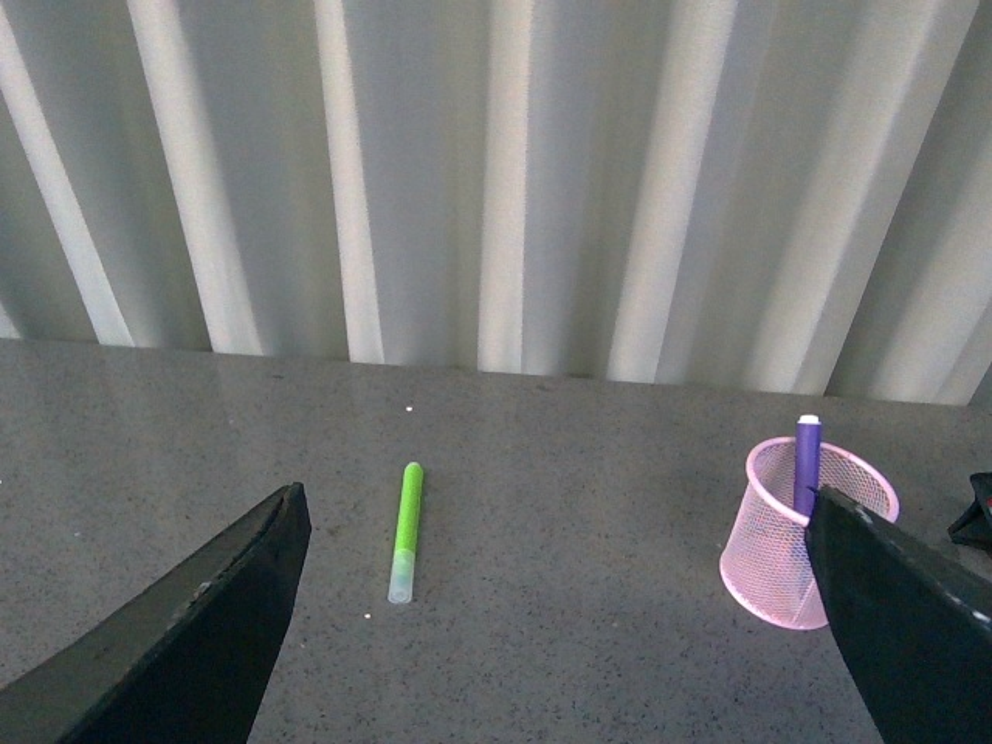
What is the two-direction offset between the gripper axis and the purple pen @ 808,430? right 20.0 centimeters, down 16.4 centimeters
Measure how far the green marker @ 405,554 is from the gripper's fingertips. 35.9 centimeters
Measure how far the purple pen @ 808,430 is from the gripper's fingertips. 36.8 centimeters
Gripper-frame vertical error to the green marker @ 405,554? down 25.6 centimeters
